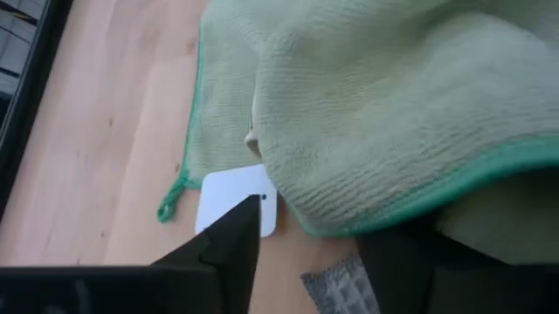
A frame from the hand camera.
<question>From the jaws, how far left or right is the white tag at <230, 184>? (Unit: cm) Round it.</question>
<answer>left 4</answer>
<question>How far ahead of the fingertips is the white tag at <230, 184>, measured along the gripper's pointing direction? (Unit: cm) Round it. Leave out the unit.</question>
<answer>4</answer>
